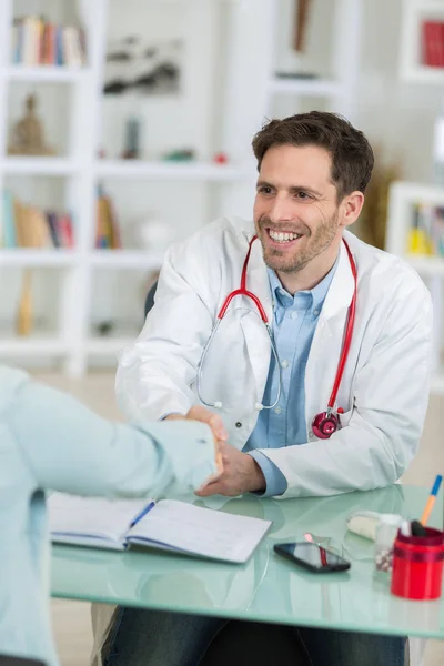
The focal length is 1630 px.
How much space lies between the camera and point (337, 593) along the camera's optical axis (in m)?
2.35

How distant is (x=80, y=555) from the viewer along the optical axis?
2458mm

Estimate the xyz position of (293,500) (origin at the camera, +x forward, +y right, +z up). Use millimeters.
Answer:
(3027, 133, -311)

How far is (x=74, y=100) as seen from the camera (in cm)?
862

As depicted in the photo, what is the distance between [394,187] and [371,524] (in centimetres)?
600

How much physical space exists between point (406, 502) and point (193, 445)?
975 millimetres

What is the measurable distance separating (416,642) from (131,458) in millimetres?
1284

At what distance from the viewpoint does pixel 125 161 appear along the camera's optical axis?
8864 mm

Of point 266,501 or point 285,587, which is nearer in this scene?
point 285,587

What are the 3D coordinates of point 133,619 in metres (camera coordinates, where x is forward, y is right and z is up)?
(2.84, -0.15, -0.50)

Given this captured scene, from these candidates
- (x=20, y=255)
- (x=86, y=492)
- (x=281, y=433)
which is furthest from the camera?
(x=20, y=255)

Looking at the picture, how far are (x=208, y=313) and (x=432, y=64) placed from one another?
5.38 metres

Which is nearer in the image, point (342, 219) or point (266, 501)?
point (266, 501)

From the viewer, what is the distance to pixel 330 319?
136 inches

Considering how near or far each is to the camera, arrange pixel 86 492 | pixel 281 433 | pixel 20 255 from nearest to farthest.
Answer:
pixel 86 492 < pixel 281 433 < pixel 20 255

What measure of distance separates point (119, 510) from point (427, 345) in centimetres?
104

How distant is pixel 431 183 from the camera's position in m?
8.86

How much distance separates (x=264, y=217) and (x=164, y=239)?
18.3 feet

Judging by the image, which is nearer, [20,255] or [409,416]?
[409,416]

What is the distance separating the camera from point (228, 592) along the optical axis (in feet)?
7.61

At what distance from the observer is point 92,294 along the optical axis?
9.49 meters

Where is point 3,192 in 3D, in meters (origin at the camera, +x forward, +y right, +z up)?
(8.67, -1.16, 0.75)

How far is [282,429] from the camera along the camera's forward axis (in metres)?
3.47
